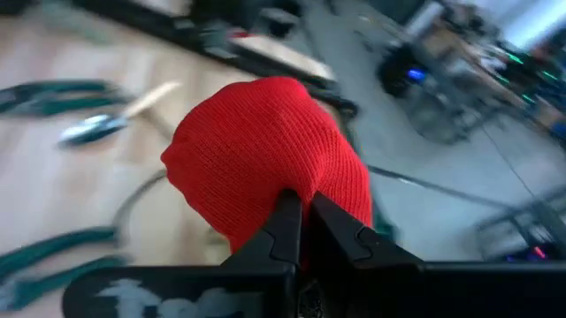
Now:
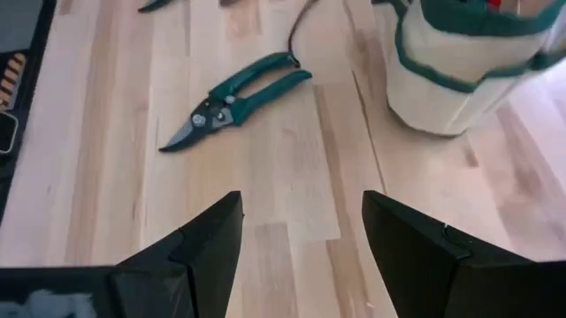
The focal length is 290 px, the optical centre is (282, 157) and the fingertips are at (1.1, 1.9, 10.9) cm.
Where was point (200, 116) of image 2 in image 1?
out of view
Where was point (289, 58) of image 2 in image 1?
[110, 237]
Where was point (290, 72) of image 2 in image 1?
[105, 255]
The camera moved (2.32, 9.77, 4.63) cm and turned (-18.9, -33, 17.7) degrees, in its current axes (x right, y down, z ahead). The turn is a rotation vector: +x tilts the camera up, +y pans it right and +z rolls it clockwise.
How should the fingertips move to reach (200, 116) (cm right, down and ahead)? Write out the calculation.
Match in image 1: out of view, so can't triangulate
Depth by eye: about 28.3 cm
Right of the camera = (x - centre x) * depth / focal length = (200 - 282) * 28.3 / 290 = -8.0 cm
Down from the camera = (y - centre y) * depth / focal length = (116 - 157) * 28.3 / 290 = -4.0 cm
Offset = (right, down, depth) - fingertips = (-8.0, -4.0, 28.3) - (1.1, 1.9, 10.9) = (-9.1, -5.9, 17.4) cm
Between the fingers? no
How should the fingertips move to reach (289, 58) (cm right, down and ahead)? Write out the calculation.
Match in image 1: (110, 237)
Lens distortion: small
Without the rotation = (110, 237) rotated by (18.9, 33, -17.7) degrees = (308, 151)
Disparity in y = 151 - 58 = 93 px
Pixels from centre = 151 - 157 = -6 px
Depth = (focal length * move down - pixels from centre * move ahead) / disparity = (290 * 9.77 - (-6) * 4.63) / 93 = (2833.3 - (-27.78)) / 93 = 2861.08 / 93 = 30.8 cm
Right of the camera = (x - centre x) * depth / focal length = (289 - 282) * 30.8 / 290 = 0.7 cm
Down from the camera = (y - centre y) * depth / focal length = (58 - 157) * 30.8 / 290 = -10.5 cm
Offset = (right, down, depth) - fingertips = (0.7, -10.5, 30.8) - (1.1, 1.9, 10.9) = (-0.4, -12.4, 19.9) cm
Between the fingers? no
